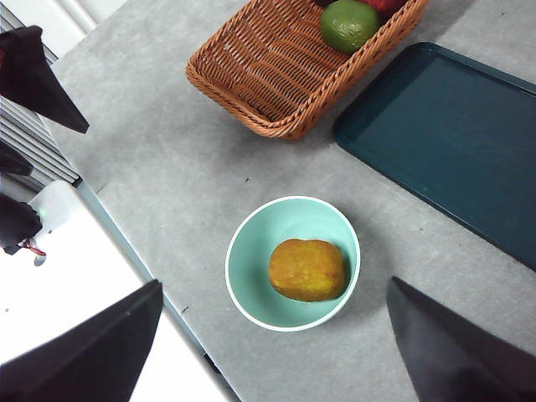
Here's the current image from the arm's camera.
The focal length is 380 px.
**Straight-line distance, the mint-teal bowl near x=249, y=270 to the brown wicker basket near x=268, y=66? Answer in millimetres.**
282 mm.

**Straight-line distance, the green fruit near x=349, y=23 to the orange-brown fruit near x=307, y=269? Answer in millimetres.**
276 mm.

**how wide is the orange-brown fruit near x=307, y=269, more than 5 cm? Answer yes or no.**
Yes.

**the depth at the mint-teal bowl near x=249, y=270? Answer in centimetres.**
36.4 cm.

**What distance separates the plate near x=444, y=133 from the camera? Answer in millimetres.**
387 mm.

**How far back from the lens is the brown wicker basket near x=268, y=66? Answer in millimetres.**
502 mm.

